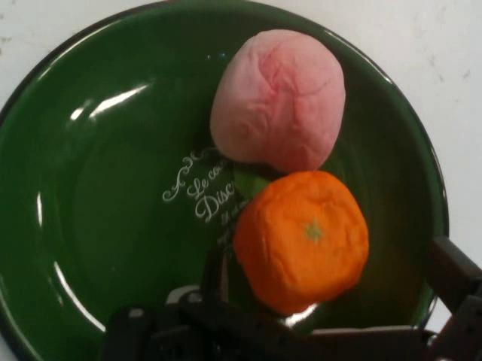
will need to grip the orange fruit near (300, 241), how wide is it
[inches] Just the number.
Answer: 2.4
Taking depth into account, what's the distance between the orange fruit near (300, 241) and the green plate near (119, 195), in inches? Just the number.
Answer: 4.0
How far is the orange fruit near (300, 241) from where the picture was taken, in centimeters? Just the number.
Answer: 19.4
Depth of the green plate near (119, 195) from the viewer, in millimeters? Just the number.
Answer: 239
